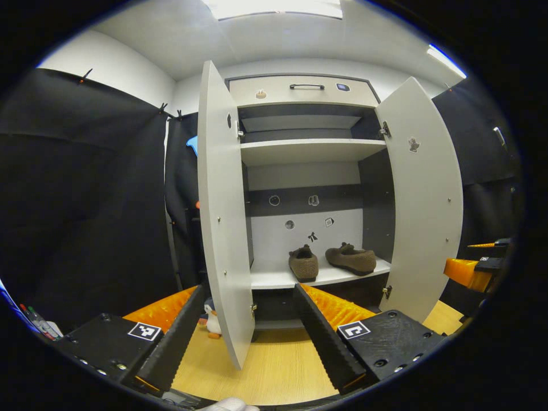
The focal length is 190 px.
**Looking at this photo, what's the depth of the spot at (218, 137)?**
approx. 28.3 cm

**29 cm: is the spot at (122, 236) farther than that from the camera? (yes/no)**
yes

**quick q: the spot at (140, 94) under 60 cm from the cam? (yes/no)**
no

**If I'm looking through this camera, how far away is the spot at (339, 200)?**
approx. 75.6 cm

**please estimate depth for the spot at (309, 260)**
approx. 49.9 cm

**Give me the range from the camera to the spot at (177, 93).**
approx. 147.4 cm

